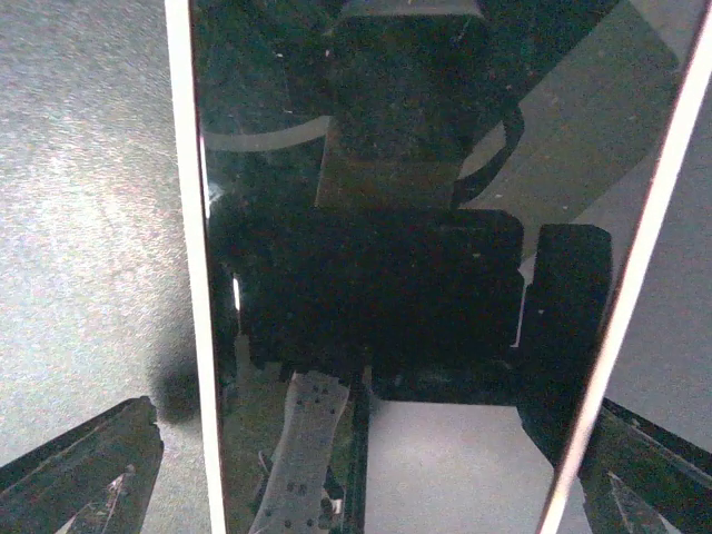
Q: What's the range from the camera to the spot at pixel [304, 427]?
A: Approx. 8.8cm.
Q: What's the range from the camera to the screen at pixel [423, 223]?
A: Approx. 7.3cm.
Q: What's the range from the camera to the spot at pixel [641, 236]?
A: Approx. 7.0cm.
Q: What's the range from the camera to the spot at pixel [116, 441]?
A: Approx. 7.8cm.
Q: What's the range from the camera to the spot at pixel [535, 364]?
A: Approx. 8.1cm.
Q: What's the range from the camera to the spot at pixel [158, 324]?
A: Approx. 9.2cm.
